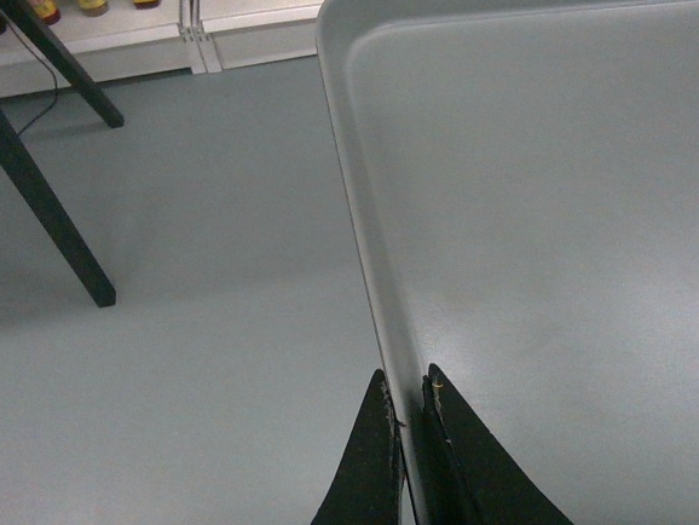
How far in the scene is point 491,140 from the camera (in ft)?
0.453

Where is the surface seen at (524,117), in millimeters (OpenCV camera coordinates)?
(51, -43, 142)

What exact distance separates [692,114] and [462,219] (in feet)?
0.275

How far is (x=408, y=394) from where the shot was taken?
9.6cm

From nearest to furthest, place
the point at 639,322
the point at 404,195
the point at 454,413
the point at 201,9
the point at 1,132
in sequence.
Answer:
the point at 454,413, the point at 639,322, the point at 404,195, the point at 1,132, the point at 201,9

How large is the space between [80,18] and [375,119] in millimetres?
1529

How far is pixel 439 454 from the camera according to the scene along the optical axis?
8.1cm

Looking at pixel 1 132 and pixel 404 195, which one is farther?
pixel 1 132

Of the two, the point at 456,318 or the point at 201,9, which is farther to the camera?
the point at 201,9

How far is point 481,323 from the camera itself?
10.9cm

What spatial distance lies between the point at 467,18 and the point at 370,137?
0.064 meters

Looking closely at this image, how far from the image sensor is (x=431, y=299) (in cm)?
11.2

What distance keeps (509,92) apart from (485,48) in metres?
0.021

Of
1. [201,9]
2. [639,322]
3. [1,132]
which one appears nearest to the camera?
[639,322]

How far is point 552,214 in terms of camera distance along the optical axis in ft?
0.407

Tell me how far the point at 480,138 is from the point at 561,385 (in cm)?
7.2

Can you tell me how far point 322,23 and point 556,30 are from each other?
77 millimetres

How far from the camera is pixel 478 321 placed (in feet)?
0.359

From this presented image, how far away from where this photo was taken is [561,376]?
0.338 ft

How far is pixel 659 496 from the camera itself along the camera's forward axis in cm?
9.1

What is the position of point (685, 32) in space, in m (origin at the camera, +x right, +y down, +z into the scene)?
(0.113, -0.078, 0.162)

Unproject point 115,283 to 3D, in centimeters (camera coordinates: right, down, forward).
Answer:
(-52.8, 4.7, 110.8)

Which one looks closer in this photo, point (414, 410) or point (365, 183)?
point (414, 410)
